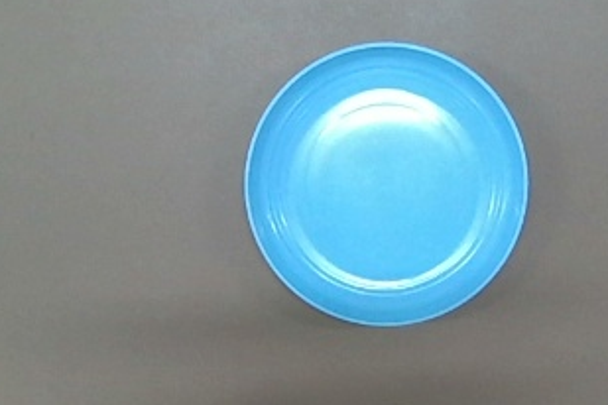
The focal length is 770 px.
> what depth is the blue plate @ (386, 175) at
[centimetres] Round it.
~55 cm
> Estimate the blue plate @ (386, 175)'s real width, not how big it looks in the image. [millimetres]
~196 mm
